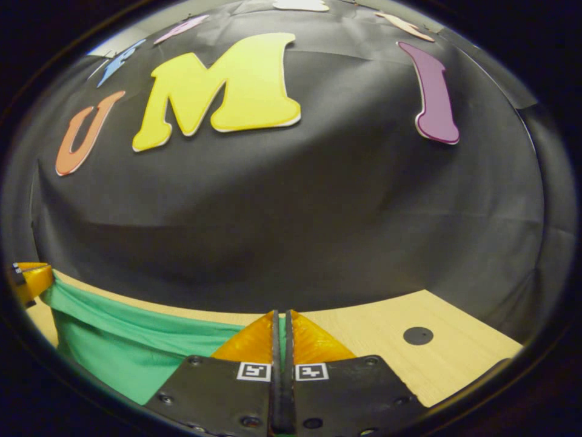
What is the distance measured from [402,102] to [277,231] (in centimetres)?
35.4

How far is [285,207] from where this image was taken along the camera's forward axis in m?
0.306

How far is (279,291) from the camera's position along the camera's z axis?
13.35 inches

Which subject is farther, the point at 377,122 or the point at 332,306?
the point at 332,306

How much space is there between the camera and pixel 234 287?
33.6cm

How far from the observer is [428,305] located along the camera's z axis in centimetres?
28.5

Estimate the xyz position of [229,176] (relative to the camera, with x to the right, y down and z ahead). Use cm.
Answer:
(-9.6, -7.4, 28.7)

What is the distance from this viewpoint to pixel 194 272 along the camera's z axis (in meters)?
0.328

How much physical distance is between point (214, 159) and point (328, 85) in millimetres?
243

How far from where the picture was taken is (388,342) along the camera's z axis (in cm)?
21.2

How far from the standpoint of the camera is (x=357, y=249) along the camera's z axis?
324 millimetres

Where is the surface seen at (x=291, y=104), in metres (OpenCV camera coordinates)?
(0.003, -0.210, 0.265)

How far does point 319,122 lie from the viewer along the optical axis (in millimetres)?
268

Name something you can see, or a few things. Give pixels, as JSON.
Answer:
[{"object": "shirt", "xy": [126, 349]}]

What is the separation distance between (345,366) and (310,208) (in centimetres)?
26.6

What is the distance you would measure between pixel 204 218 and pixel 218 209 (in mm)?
32

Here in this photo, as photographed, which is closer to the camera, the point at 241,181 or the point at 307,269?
the point at 241,181

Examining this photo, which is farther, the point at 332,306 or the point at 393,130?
the point at 332,306
